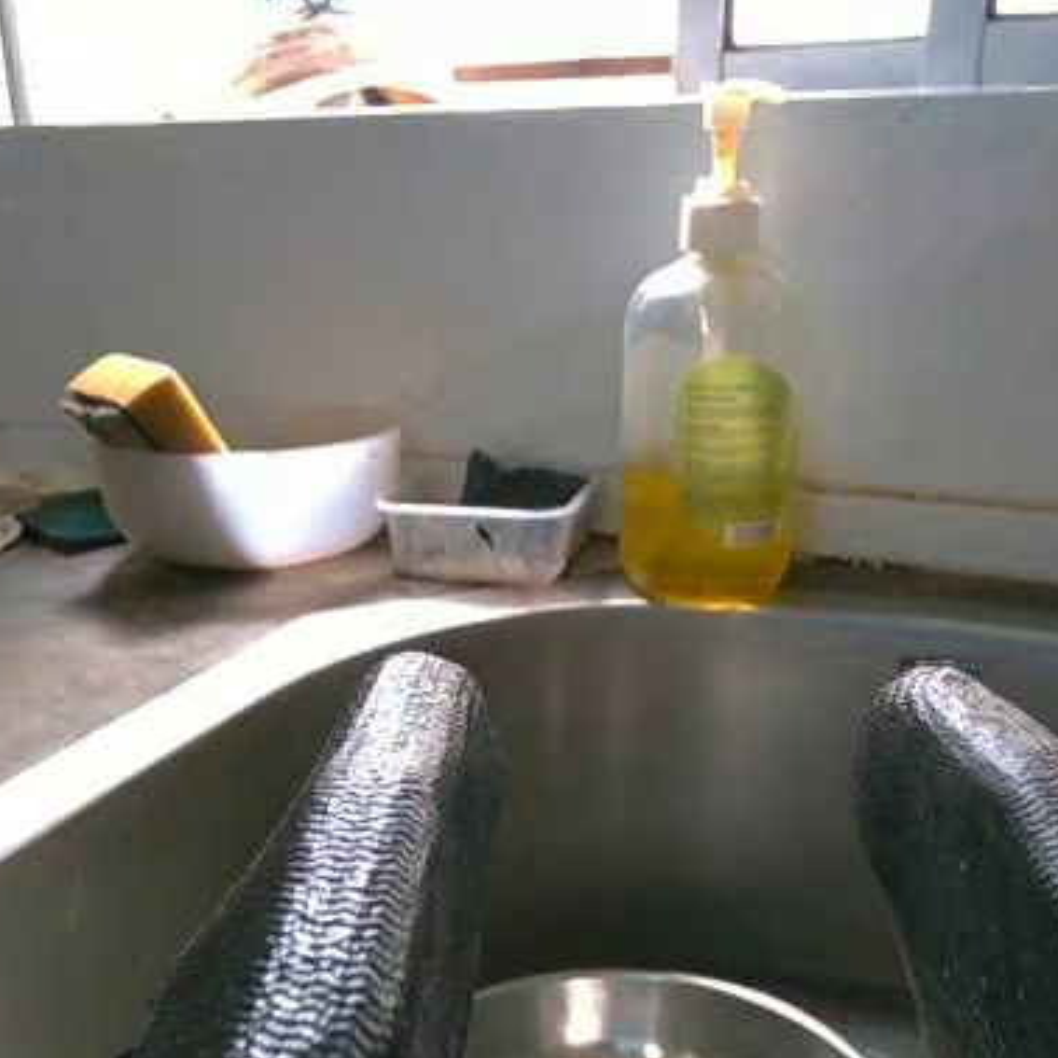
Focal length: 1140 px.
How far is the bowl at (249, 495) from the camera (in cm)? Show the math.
Physical span ≈ 12.2 cm
Opposite edges: (113, 520), (397, 469)
Span in the image = √((397 − 113)² + (520 − 469)²) = 289 px
Distance = focal length × physical span / span in the image = 1140 × 12.2 / 289 = 48.1 cm
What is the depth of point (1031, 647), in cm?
41.3
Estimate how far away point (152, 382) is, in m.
0.434
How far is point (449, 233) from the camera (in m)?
0.506
